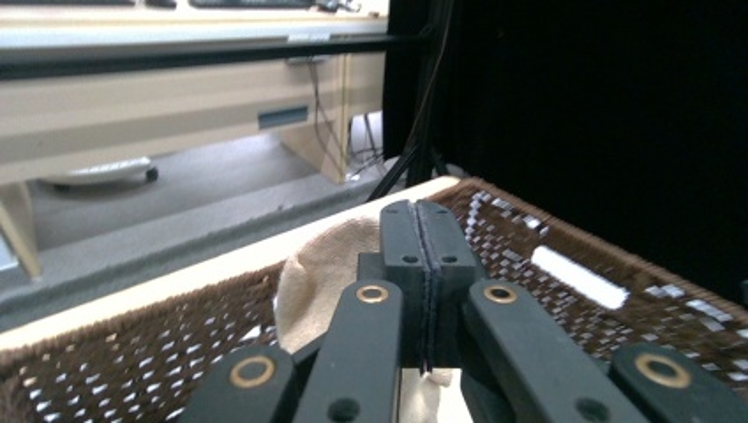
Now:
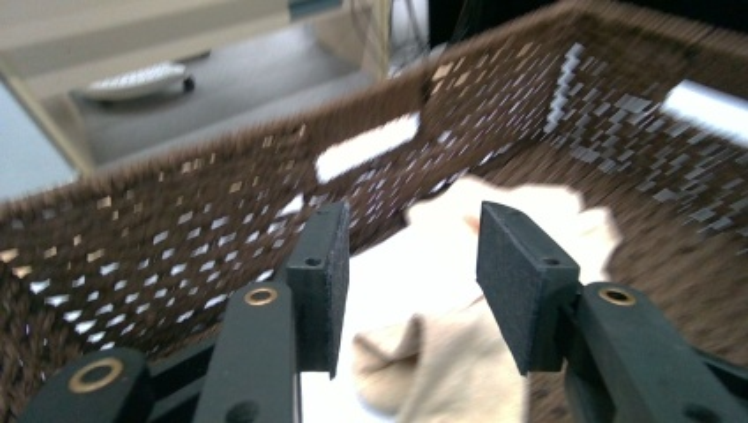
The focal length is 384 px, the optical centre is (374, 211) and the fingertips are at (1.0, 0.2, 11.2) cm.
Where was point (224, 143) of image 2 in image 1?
[208, 291]
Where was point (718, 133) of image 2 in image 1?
[565, 283]
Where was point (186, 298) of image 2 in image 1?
[154, 411]
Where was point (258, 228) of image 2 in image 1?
[223, 351]
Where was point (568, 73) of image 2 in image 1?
[470, 227]
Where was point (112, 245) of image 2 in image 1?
[106, 370]
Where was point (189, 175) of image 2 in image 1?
[178, 314]
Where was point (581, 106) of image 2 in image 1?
[481, 251]
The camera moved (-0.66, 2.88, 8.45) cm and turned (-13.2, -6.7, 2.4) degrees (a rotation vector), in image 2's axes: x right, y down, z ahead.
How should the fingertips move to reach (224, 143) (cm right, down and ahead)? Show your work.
Same point in image 1: (208, 291)
Lens distortion: small
With the camera's turn undone = (208, 291) rotated by (13.2, 6.7, -2.4) degrees = (263, 205)
Shift in y = 205 − 143 = 62 px
Pixels from centre = 205 − 211 = -6 px
Depth = (focal length × move down − pixels from centre × move ahead) ÷ shift = (384 × 2.88 − (-6) × 8.45) ÷ 62 = (1105.92 − (-50.7)) ÷ 62 = 1156.62 ÷ 62 = 18.7 cm
Right of the camera = (x − centre x) × depth ÷ focal length = (224 − 374) × 18.7 ÷ 384 = -7.3 cm
Down from the camera = (y − centre y) × depth ÷ focal length = (143 − 211) × 18.7 ÷ 384 = -3.3 cm
Offset = (right, down, depth) − fingertips = (-7.3, -3.3, 18.7) − (1.0, 0.2, 11.2) = (-8.3, -3.5, 7.5) cm
Is that point where the fingertips would close? no
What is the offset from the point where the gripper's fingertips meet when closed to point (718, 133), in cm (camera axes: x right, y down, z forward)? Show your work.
Same point in image 1: (565, 283)
Lens distortion: small
With the camera's turn undone = (565, 283) rotated by (13.2, 6.7, -2.4) degrees = (623, 186)
Shift in x = 623 − 718 = -95 px
Pixels from centre = 623 − 374 = 249 px
Depth = (focal length × move right − pixels from centre × move ahead) ÷ shift = (384 × (-0.66) − 249 × 8.45) ÷ (-95) = (-253.44 − 2104.05) ÷ (-95) = -2357.49 ÷ (-95) = 24.8 cm
Right of the camera ≈ 22.5 cm
Down from the camera ≈ -5.1 cm
Offset = (right, down, depth) − fingertips = (22.5, -5.1, 24.8) − (1.0, 0.2, 11.2) = (21.5, -5.3, 13.6) cm
Is that point where the fingertips would close? no
